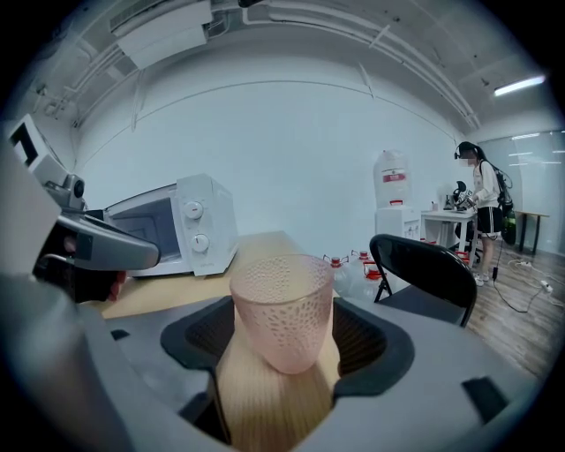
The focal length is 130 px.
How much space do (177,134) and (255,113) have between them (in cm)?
68.7

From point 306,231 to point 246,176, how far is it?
2.029ft

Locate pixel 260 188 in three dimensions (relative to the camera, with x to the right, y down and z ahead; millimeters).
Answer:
(-154, -307, 946)

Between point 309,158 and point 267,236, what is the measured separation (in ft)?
2.23

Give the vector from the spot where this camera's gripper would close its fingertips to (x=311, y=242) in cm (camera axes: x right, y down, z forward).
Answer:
(23.9, 4.2, 93.0)

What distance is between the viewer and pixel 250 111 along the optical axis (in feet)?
2.79

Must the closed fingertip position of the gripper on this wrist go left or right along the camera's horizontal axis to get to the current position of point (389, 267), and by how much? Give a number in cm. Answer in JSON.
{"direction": "right", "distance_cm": 44.8}

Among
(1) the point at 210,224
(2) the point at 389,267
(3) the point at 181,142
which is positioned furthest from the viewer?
(3) the point at 181,142

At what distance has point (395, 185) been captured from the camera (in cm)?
85.0

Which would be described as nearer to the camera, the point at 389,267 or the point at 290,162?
the point at 389,267

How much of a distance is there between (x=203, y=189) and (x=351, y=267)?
3.040ft

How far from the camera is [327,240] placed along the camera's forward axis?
1.05 m

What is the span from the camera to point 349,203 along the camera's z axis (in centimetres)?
103.1

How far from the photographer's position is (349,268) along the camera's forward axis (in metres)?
0.83

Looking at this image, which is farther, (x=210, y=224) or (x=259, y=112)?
(x=259, y=112)

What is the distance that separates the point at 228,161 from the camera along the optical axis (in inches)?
35.21

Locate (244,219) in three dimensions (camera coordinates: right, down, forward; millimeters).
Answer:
(-273, -81, 964)

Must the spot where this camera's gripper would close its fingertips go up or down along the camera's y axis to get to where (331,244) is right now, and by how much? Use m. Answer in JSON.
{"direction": "down", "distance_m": 0.068}

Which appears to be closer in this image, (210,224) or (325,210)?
(210,224)

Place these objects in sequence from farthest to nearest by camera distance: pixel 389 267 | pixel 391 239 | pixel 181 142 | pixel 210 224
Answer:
pixel 181 142 → pixel 389 267 → pixel 391 239 → pixel 210 224

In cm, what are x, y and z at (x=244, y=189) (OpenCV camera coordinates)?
(-27.0, -30.1, 93.6)

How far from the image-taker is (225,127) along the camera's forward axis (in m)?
0.85

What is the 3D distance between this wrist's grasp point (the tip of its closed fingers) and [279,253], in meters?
0.36

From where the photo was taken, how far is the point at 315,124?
91.6 cm

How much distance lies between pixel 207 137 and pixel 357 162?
1.26 metres

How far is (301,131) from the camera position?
36.03 inches

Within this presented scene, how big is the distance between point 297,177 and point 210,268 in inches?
34.77
